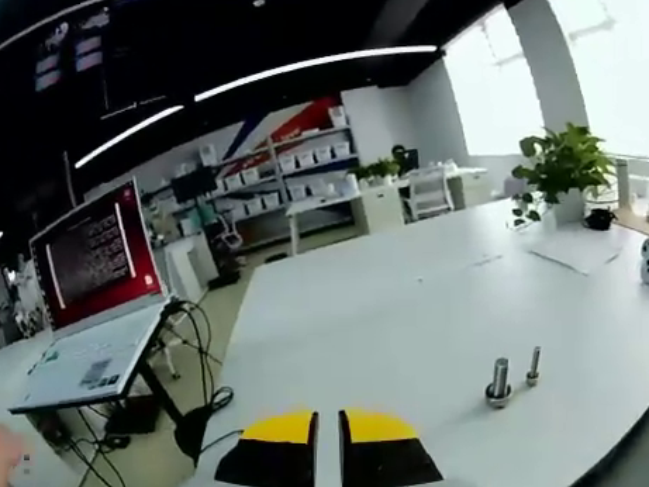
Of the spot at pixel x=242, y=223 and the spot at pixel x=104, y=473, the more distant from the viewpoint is the spot at pixel x=242, y=223.
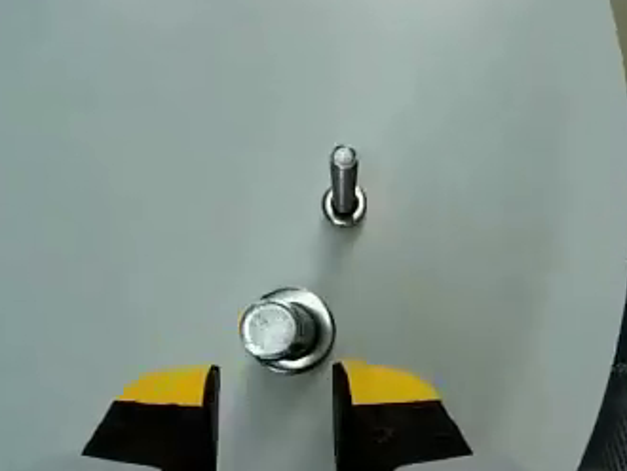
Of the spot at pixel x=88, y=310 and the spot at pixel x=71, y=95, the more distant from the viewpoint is the spot at pixel x=71, y=95.
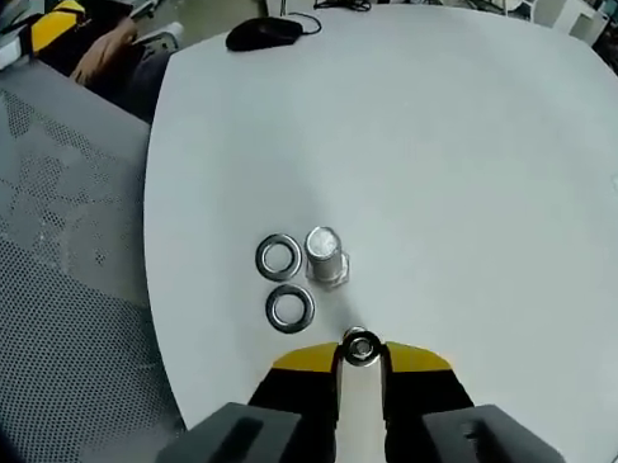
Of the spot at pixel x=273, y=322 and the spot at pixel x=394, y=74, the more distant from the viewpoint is the spot at pixel x=394, y=74.
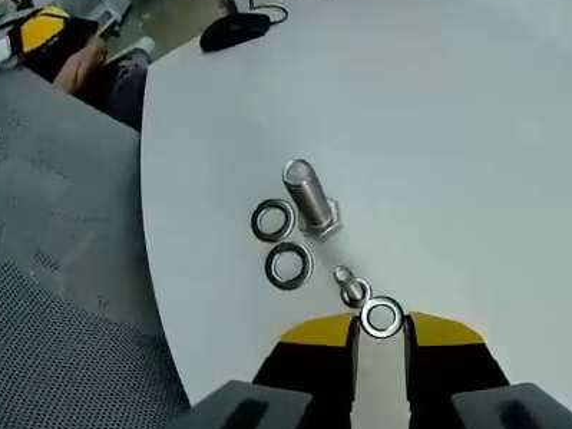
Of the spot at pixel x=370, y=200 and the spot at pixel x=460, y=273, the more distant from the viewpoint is the spot at pixel x=370, y=200.
